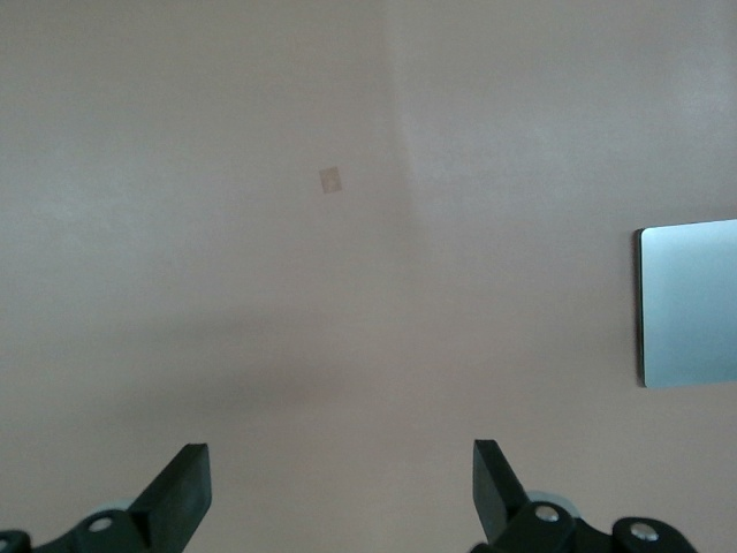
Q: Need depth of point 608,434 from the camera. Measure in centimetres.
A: Maybe 59.3 centimetres.
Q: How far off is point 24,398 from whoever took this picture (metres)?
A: Somewhere near 0.591 metres.
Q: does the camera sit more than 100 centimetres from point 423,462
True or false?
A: false
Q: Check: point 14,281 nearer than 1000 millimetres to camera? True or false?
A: true
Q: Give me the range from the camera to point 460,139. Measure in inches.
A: I'd estimate 21.6 inches.
